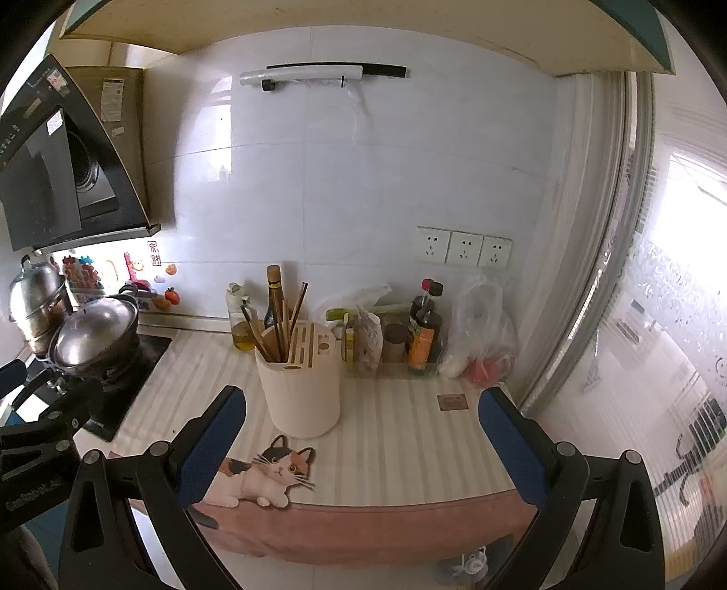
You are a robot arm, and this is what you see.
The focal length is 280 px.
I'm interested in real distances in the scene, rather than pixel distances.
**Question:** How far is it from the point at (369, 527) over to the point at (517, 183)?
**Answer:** 800 mm

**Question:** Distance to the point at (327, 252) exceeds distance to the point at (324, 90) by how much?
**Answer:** 217 mm

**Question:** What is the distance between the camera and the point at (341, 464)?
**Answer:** 487 mm

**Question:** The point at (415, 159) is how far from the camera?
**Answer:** 545 mm

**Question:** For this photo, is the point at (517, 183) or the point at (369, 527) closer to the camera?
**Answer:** the point at (369, 527)

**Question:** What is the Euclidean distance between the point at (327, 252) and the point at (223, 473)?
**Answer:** 552 mm

